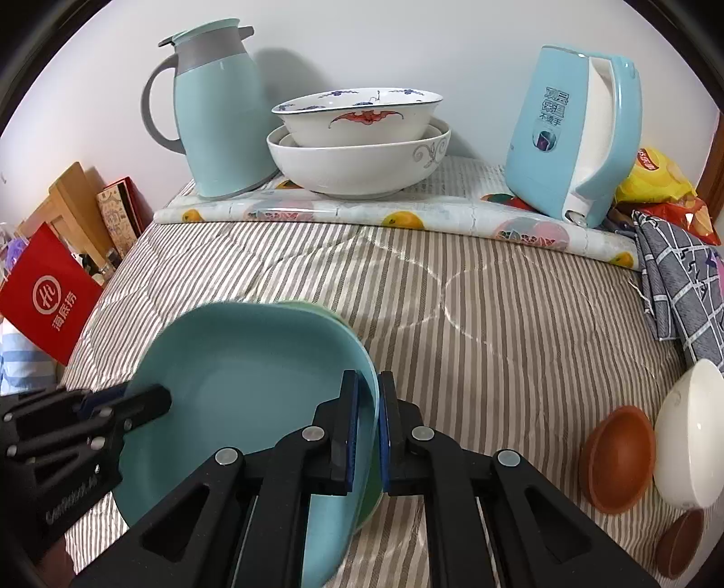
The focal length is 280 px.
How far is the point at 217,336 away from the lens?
0.151 m

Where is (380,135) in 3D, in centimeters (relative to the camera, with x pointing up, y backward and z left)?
(14.8, -20.5, -1.1)

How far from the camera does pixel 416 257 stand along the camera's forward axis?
0.229 m

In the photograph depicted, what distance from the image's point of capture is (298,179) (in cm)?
24.0

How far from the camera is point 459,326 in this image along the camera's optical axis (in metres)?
0.191

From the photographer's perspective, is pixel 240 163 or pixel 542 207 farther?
pixel 240 163

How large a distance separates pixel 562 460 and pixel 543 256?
182 millimetres

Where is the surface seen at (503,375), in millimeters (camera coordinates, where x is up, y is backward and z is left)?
(-45, -167, -91)

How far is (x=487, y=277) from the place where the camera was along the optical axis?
0.213m

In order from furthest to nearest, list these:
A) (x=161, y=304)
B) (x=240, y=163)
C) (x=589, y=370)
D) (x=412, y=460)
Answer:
(x=240, y=163) > (x=161, y=304) > (x=589, y=370) > (x=412, y=460)

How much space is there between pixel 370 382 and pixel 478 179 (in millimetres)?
306

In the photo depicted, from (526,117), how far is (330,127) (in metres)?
0.211

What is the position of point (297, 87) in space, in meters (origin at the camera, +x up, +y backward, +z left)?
(0.317, -0.298, 0.102)

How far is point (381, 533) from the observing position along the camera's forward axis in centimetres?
11.7

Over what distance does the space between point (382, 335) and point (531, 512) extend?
0.499 feet

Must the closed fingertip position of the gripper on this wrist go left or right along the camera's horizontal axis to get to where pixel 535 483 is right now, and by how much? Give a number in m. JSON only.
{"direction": "right", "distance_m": 0.042}

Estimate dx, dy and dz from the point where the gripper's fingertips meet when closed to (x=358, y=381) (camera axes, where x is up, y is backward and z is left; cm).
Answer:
(0.5, 1.4, 0.5)

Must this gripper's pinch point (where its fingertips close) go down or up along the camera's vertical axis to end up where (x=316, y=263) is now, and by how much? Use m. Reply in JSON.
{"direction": "up", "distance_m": 0.074}

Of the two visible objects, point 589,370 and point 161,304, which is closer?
point 589,370

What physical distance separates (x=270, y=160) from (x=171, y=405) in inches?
12.39

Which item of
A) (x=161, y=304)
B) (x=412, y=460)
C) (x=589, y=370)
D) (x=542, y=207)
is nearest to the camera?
(x=412, y=460)

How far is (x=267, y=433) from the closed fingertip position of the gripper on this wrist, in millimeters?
64

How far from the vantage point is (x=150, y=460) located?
0.349 feet

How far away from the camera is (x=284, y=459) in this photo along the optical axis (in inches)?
2.54

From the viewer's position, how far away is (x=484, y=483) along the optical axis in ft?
0.200

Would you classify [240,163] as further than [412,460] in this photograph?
Yes

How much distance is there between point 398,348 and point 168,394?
0.494ft
